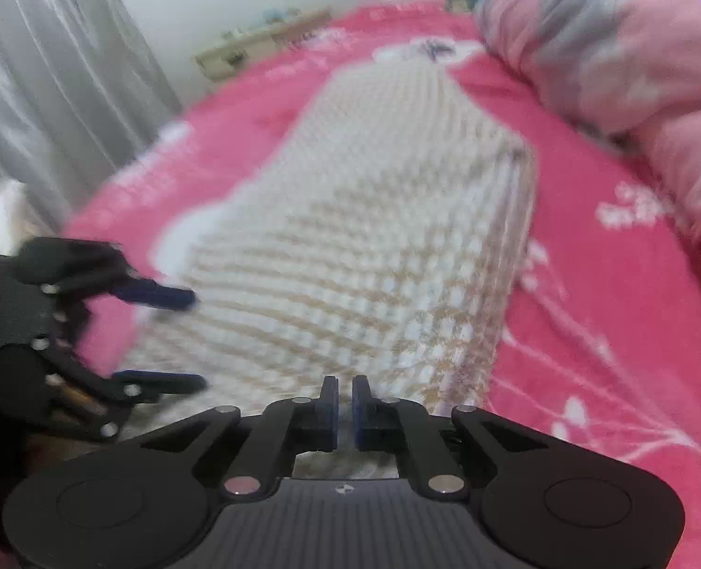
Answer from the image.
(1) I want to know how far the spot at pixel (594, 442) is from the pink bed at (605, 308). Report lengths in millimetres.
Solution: It's about 86 mm.
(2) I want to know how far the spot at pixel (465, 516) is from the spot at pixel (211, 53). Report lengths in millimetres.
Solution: It's about 1783 mm.
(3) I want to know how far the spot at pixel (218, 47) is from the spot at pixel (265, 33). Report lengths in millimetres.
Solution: It's about 295 mm.
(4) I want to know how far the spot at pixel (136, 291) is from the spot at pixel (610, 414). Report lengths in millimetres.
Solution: It's about 289 mm.
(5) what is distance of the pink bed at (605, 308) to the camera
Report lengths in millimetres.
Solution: It's 169 mm away.
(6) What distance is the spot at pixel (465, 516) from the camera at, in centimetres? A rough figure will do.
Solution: It's about 4 cm away.
